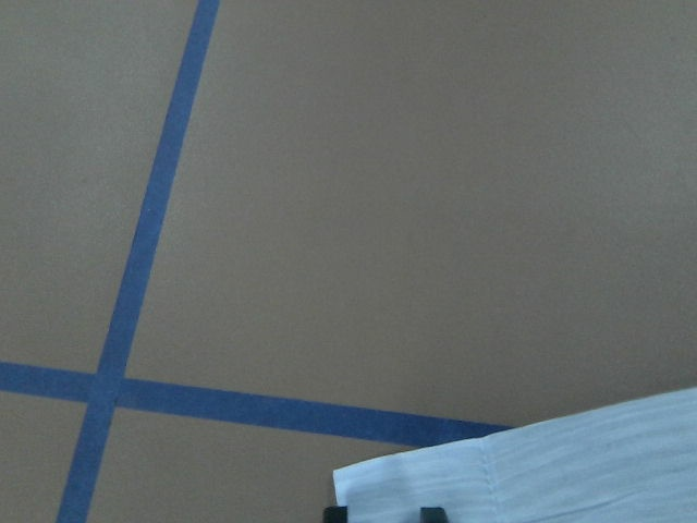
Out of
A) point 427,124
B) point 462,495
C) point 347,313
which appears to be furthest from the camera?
point 427,124

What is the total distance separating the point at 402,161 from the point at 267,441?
0.114 meters

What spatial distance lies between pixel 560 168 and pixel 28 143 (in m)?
0.216

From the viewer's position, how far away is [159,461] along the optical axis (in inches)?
6.59

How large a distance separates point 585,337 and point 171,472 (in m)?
0.145

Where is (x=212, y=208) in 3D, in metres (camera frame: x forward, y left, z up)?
(0.197, 0.053, 0.022)

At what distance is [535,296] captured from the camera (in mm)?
178

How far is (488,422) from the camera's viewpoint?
0.544 ft

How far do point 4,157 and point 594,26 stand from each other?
9.98 inches

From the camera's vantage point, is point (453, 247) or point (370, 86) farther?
point (370, 86)

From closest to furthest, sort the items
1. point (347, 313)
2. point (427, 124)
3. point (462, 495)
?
1. point (462, 495)
2. point (347, 313)
3. point (427, 124)

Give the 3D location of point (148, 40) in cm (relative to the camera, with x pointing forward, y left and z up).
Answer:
(22.6, 8.9, 10.0)

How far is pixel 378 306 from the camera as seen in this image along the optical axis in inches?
7.09

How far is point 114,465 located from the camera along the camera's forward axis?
0.551ft

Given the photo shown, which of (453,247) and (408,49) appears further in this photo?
(408,49)

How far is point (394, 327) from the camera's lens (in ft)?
0.582

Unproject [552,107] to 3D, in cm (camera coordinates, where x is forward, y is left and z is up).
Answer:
(20.2, -8.1, 6.3)

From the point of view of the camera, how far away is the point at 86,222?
0.198m

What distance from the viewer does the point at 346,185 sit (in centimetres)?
19.6

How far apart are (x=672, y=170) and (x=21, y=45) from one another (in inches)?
11.08

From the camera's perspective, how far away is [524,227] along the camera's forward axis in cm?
18.6

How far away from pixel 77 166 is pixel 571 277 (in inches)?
7.73

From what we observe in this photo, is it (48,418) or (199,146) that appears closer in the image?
(48,418)
